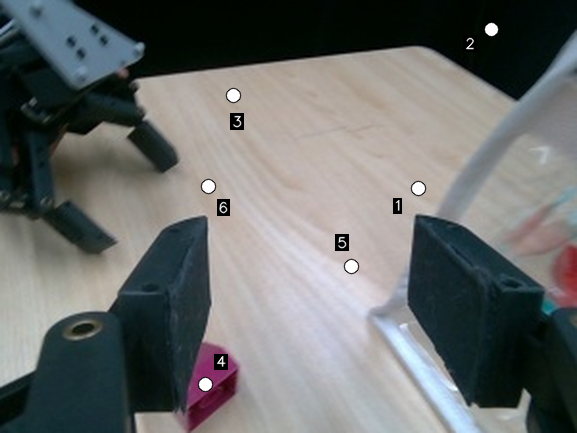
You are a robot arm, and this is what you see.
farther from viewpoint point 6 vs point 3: point 3
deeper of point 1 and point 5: point 1
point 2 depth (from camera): 145 centimeters
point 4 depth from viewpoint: 19 centimeters
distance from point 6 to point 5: 13 centimeters
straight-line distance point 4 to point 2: 163 centimeters
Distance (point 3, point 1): 21 centimeters
